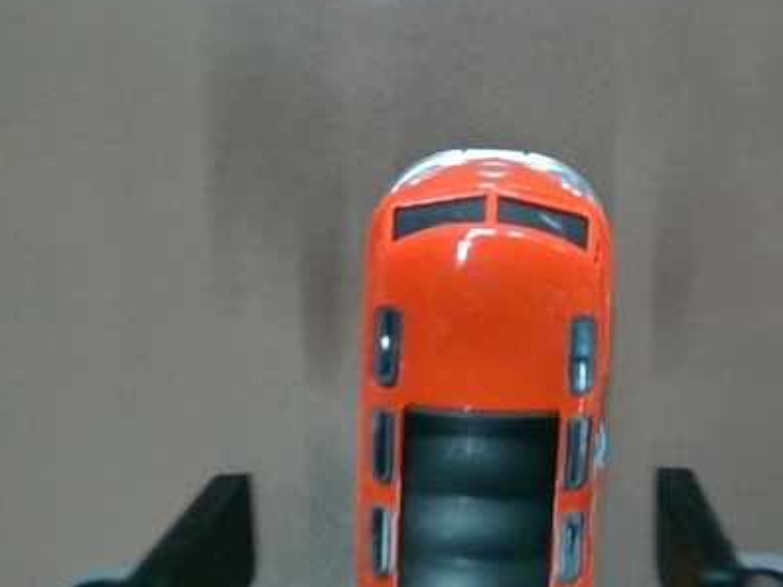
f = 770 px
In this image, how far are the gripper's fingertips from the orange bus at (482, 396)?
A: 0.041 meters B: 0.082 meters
A
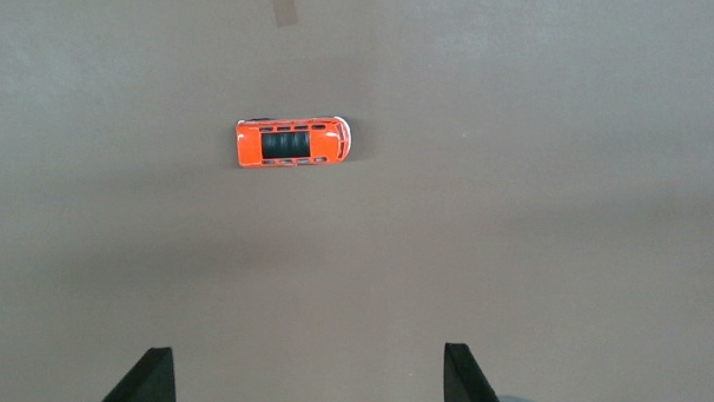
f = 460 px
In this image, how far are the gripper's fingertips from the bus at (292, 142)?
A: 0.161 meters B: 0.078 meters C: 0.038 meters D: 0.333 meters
D
